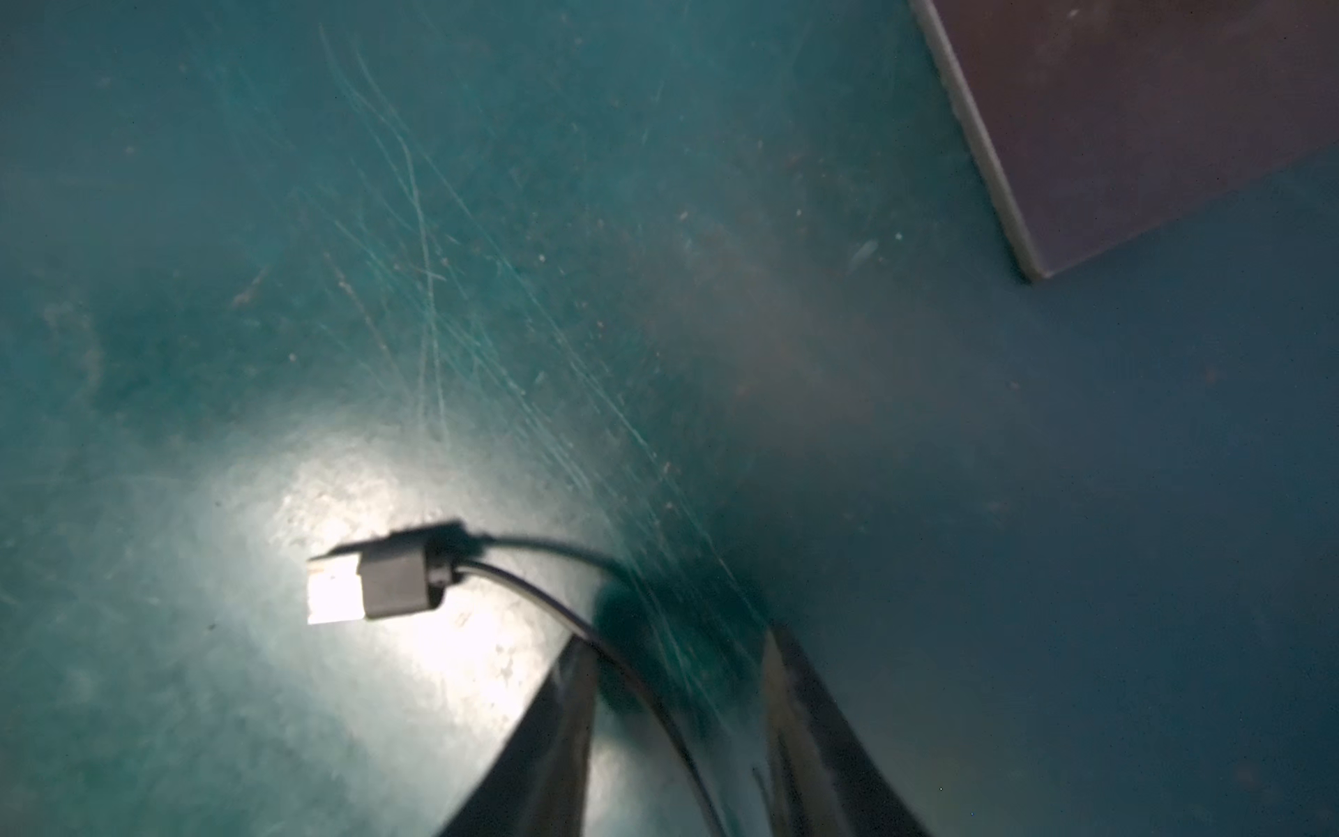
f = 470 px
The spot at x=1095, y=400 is 0.0 cm above the tabletop.
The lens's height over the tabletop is 9.8 cm.
